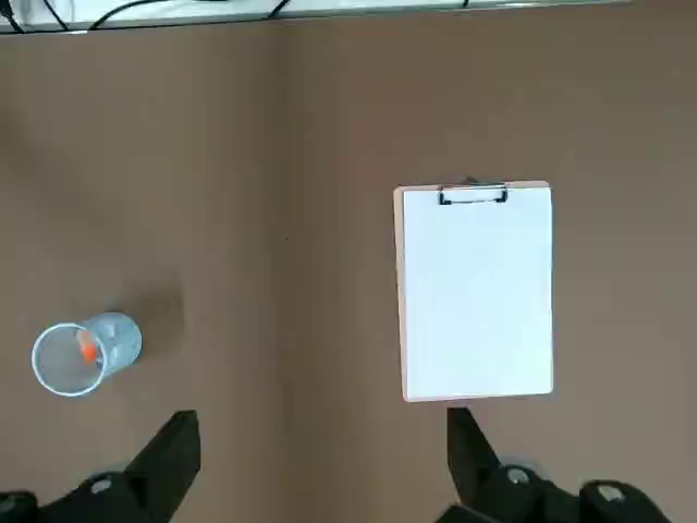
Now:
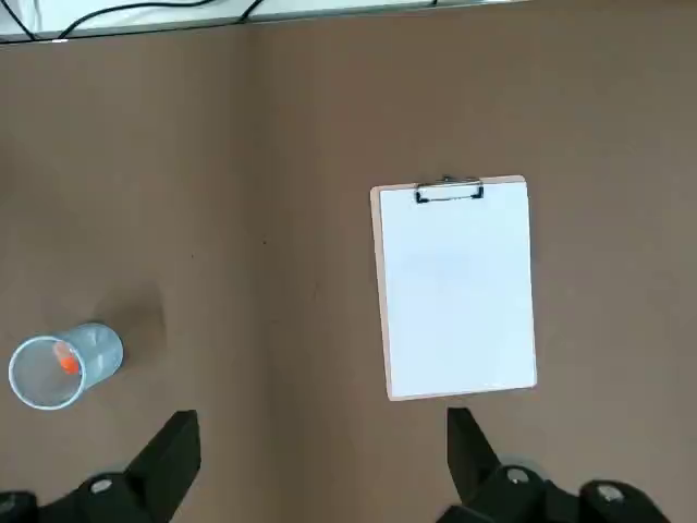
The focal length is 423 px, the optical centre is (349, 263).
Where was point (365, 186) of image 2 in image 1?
[388, 187]
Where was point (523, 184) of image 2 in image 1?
[547, 189]
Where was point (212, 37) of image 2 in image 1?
[242, 32]
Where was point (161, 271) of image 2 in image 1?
[182, 264]
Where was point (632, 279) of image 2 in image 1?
[653, 289]
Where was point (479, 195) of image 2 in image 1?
[503, 199]
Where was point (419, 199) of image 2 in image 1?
[443, 201]
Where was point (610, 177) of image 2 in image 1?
[635, 185]
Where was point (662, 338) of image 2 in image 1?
[682, 349]
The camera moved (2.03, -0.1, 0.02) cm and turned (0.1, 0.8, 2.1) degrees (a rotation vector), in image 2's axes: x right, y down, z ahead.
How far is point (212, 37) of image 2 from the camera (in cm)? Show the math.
Same point in image 1: (242, 32)
Lens distortion: small
Corrected for the turn = (242, 32) rotated by (-0.1, -0.8, -2.1) degrees = (227, 36)
Disparity in x = 227 - 212 = 15 px
Pixels from centre = 227 - 349 = -122 px
Depth = (focal length · move right - pixels from centre · move ahead) / disparity = (423 · 2.03 - (-122) · 0.02) / 15 = (858.69 - (-2.44)) / 15 = 861.13 / 15 = 57.4 cm
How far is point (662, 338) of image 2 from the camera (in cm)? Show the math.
Same point in image 1: (682, 349)
Lens distortion: small
Corrected for the turn = (682, 349) rotated by (-0.1, -0.8, -2.1) degrees = (676, 337)
Disparity in x = 676 - 662 = 14 px
Pixels from centre = 676 - 349 = 327 px
Depth = (focal length · move right - pixels from centre · move ahead) / disparity = (423 · 2.03 - 327 · 0.02) / 14 = (858.69 - 6.54) / 14 = 852.15 / 14 = 60.9 cm
